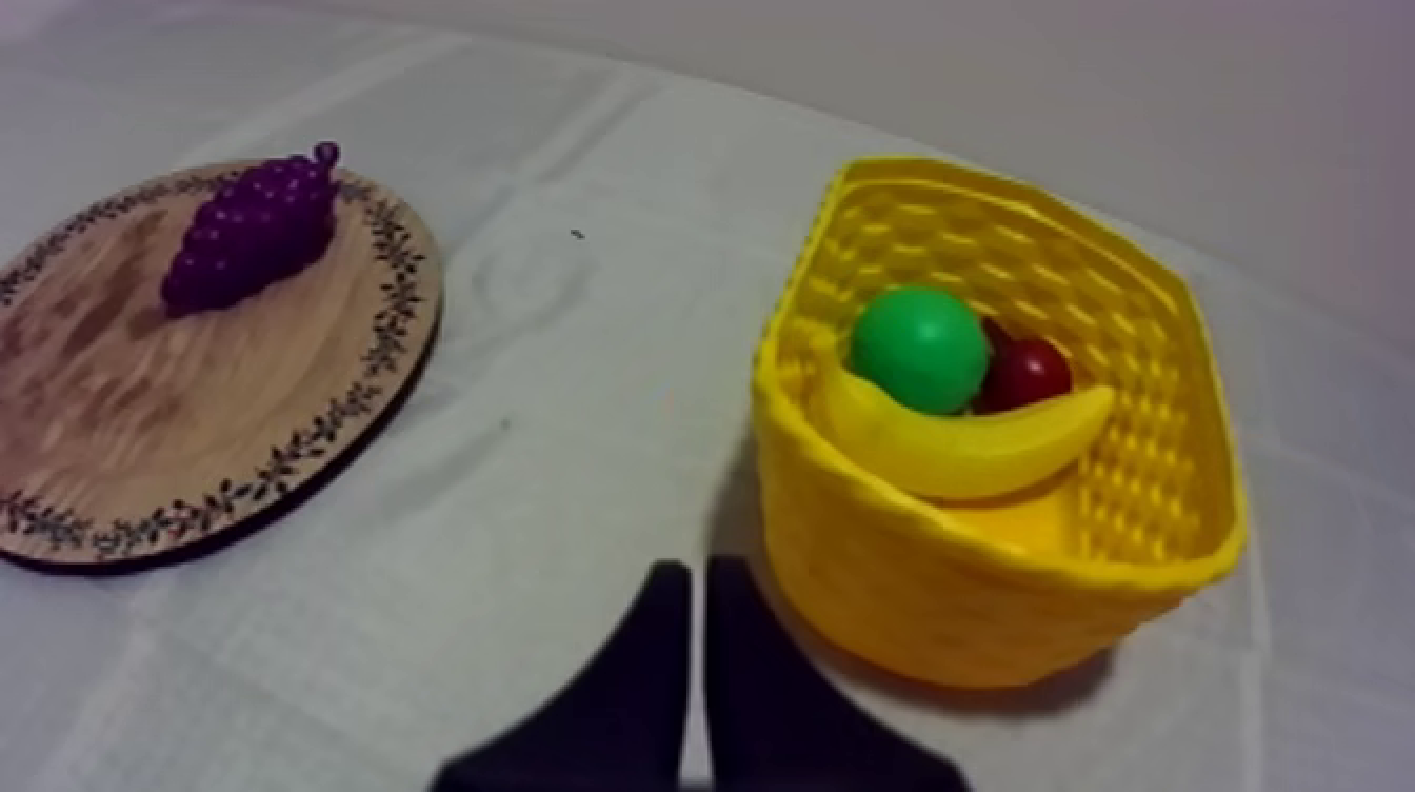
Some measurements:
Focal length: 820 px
Placing ten identical items end to end, which would make the shorter row: ten of the green round fruit at pixel <917, 342> or the basket at pixel <975, 592>?
Answer:
the green round fruit
If a slot were just wide enough for the basket at pixel <975, 592> to pass through, could the green round fruit at pixel <917, 342> pass through it too?
Answer:
yes
